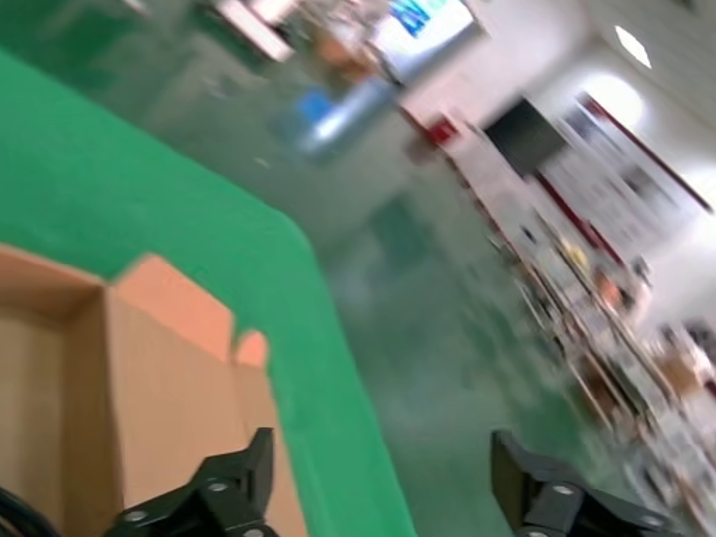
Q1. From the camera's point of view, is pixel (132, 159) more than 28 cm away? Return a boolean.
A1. true

